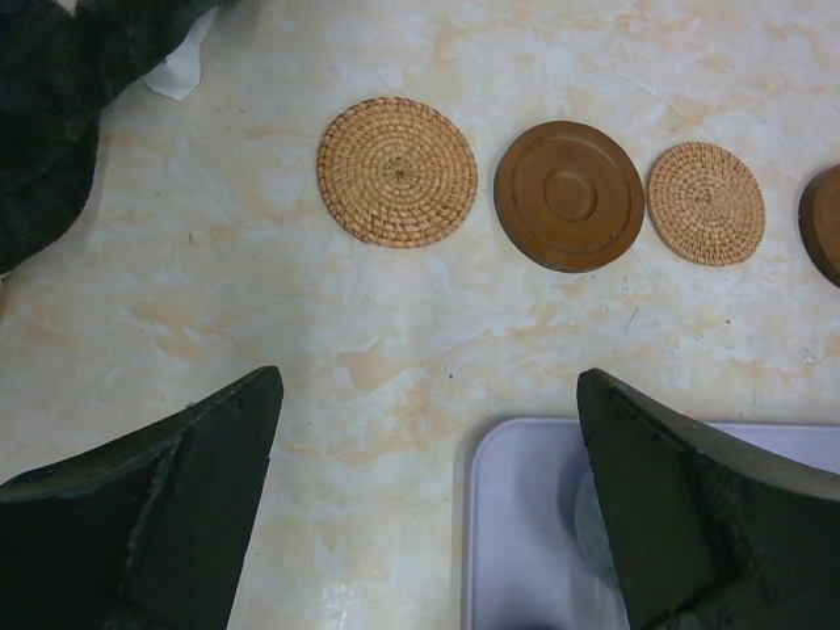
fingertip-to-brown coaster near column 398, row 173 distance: 222 millimetres
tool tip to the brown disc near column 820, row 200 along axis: 242 millimetres
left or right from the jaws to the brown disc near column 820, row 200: Right
